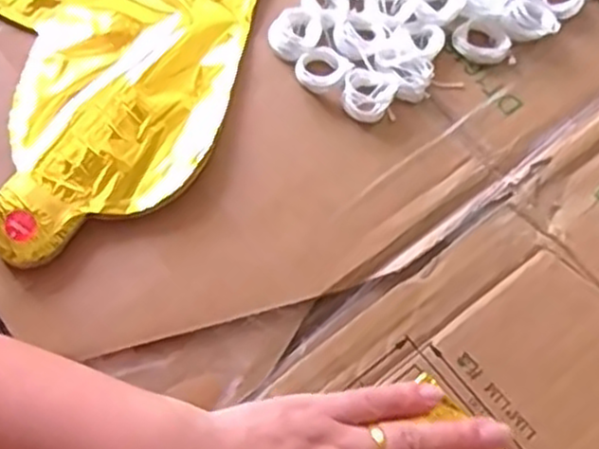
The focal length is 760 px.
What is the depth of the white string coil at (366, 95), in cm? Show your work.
Edge pixels: (341, 93), (396, 93)
True size: about 2.9 cm
Apparent size = 396 - 341 = 55 px
Depth = focal length * true size / apparent size = 760 * 2.9 / 55 = 40.1 cm
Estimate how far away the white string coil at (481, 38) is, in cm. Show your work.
Edge pixels: (450, 42), (512, 42)
True size: about 3.4 cm
Apparent size = 512 - 450 = 62 px
Depth = focal length * true size / apparent size = 760 * 3.4 / 62 = 41.7 cm
